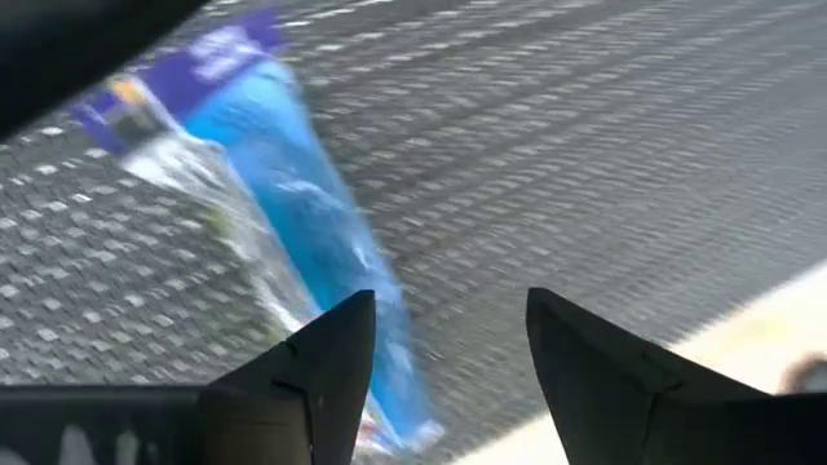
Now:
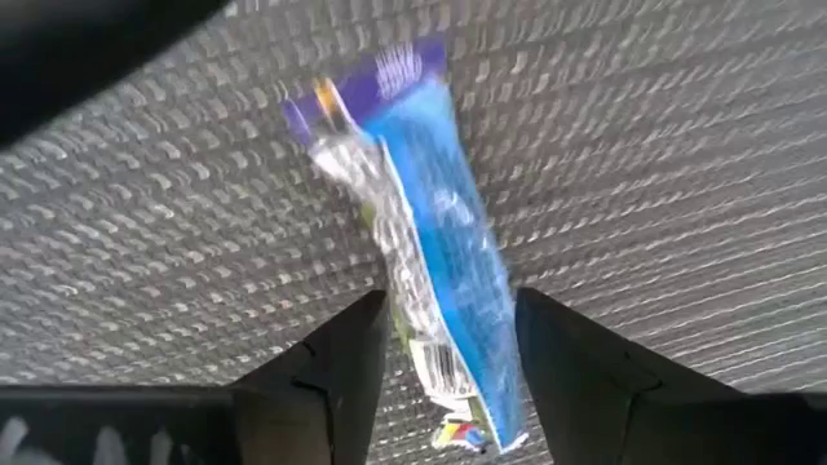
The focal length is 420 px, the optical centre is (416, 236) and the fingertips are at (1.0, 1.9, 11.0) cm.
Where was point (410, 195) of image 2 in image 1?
[260, 193]
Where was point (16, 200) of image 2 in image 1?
out of view
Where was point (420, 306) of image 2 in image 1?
[294, 308]
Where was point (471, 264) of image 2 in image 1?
[344, 256]
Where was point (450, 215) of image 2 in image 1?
[313, 208]
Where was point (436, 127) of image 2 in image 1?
[280, 111]
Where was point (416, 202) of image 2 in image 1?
[269, 199]
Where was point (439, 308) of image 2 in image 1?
[316, 307]
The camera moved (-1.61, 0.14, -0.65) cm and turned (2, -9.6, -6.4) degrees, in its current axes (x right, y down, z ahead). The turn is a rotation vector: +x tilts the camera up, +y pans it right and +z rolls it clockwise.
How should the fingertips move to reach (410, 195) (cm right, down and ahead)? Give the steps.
In image 1: (260, 193)
Lens distortion: small
Corrected for the turn = (260, 193) rotated by (-2, 9.6, 6.4) degrees = (341, 197)
Disparity in x = 341 - 410 = -69 px
Pixels from centre = 341 - 416 = -75 px
Depth = (focal length * move right - pixels from centre * move ahead) / disparity = (420 * (-1.61) - (-75) * (-0.65)) / (-69) = (-676.2 - 48.75) / (-69) = -724.95 / (-69) = 10.5 cm
Right of the camera = (x - centre x) * depth / focal length = (410 - 416) * 10.5 / 420 = -0.1 cm
Down from the camera = (y - centre y) * depth / focal length = (195 - 236) * 10.5 / 420 = -1.0 cm
From the fingertips = (right, down, depth) - fingertips = (-0.1, -1.0, 10.5) - (1.0, 1.9, 11.0) = (-1.1, -2.9, -0.5) cm
Between the fingers? no
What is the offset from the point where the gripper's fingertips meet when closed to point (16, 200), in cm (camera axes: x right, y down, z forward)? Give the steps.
In image 1: out of view, so can't triangulate
Estimated depth ~ 11.0 cm
Right of the camera = (x - centre x) * depth / focal length = (16 - 416) * 11.0 / 420 = -10.5 cm
Down from the camera = (y - centre y) * depth / focal length = (200 - 236) * 11.0 / 420 = -0.9 cm
From the fingertips = (right, down, depth) - fingertips = (-10.5, -0.9, 11.0) - (1.0, 1.9, 11.0) = (-11.5, -2.8, 0.0) cm
Between the fingers? no
